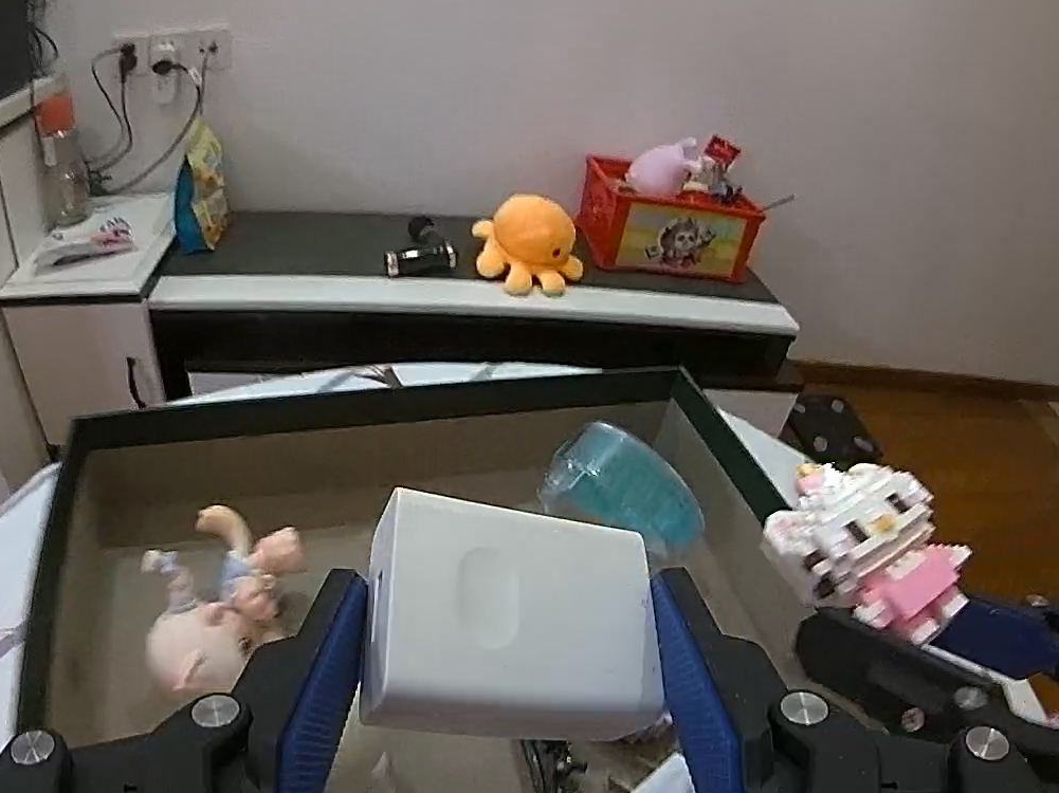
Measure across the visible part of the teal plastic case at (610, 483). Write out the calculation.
Real span ≈ 7.0 cm
Opposite edges: (554, 455), (703, 530)
Apparent span = √((703 − 554)² + (530 − 455)²) = 167 px
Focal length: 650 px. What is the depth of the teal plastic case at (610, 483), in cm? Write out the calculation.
Distance from the camera = focal length × real span / apparent span = 650 × 7.0 / 167 = 27.2 cm
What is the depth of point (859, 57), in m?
1.169
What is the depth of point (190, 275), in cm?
100.2
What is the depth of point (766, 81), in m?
1.205
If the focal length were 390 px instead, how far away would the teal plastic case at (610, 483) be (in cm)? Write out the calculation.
Distance from the camera = focal length × real span / apparent span = 390 × 7.0 / 167 = 16.3 cm
